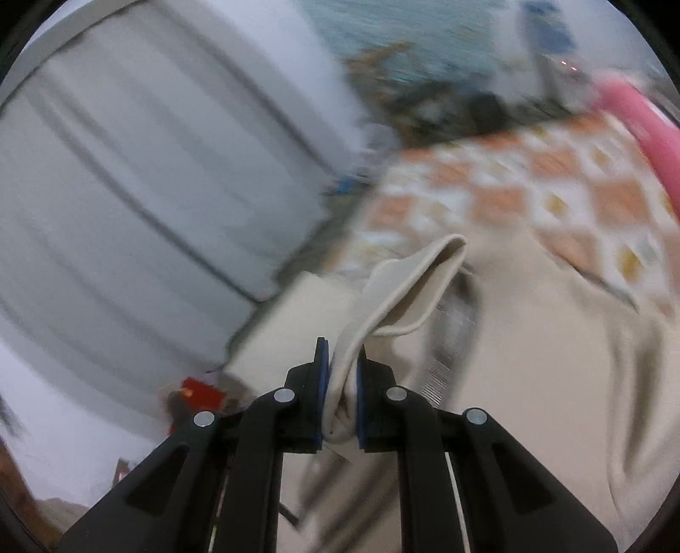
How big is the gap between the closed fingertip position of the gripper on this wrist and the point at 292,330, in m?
0.290

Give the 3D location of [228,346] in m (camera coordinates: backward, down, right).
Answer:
(-1.402, 0.376, -0.636)

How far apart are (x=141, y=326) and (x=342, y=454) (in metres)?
1.319

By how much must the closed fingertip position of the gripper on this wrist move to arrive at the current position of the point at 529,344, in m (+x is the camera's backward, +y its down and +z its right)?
(-0.063, 0.023, 0.179)

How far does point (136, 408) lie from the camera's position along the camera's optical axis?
1.059m

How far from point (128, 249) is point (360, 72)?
171.1cm

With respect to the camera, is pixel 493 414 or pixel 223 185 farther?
pixel 223 185

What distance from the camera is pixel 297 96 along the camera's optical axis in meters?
1.349

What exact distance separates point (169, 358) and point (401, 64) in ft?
7.817

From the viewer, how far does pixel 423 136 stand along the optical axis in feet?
5.092

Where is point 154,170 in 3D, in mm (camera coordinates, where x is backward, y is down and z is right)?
(-990, -556, -925)

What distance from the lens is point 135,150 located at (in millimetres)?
892

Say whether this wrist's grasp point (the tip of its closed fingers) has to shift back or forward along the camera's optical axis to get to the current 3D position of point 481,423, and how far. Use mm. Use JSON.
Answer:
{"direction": "back", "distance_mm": 70}

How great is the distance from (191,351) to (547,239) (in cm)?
154.5

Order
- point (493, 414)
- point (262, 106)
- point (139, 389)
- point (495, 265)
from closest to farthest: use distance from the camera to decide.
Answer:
point (493, 414)
point (495, 265)
point (139, 389)
point (262, 106)

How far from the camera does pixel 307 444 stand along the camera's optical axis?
6.4 centimetres

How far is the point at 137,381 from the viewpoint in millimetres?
1069

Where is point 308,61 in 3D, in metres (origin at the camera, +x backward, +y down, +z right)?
(-1.312, -1.496, -0.202)

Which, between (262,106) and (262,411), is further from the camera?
(262,106)

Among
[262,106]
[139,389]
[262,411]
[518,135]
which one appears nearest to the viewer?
[262,411]

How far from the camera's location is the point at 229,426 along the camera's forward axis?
6.6 centimetres

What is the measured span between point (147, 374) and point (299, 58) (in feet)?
7.116

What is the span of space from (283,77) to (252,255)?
3.740 feet

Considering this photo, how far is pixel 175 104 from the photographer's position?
96.9 centimetres

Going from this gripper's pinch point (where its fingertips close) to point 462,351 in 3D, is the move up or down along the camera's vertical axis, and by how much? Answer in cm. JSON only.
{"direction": "down", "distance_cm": 3.4}

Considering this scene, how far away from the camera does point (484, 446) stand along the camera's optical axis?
51 mm

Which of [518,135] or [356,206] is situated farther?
[356,206]
